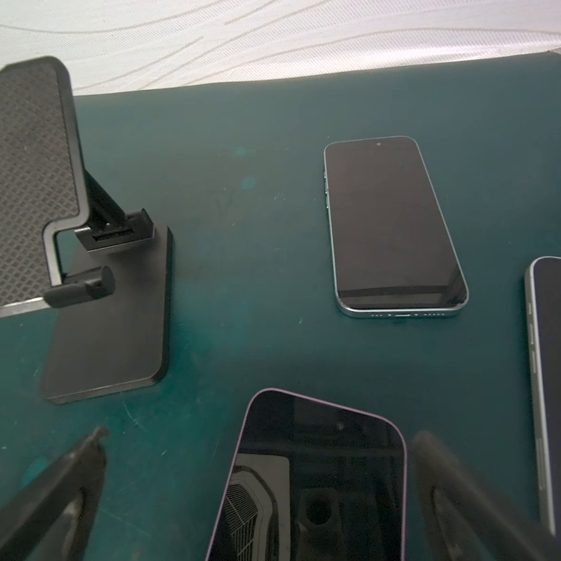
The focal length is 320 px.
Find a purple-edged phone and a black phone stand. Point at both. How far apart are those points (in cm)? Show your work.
Purple-edged phone: at (319, 476), depth: about 13.4 cm
Black phone stand: at (2, 179), depth: about 12.7 cm
Gap in the image plane: about 17.5 cm
Depth gap = 13.4 - 12.7 = 0.7 cm
Total distance = sqrt(gap in the image plane^2 + depth gap^2) = sqrt(17.5^2 + 0.7^2) = 17.5 cm
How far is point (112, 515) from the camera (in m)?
0.14
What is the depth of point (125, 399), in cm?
17.1
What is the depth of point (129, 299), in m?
0.20
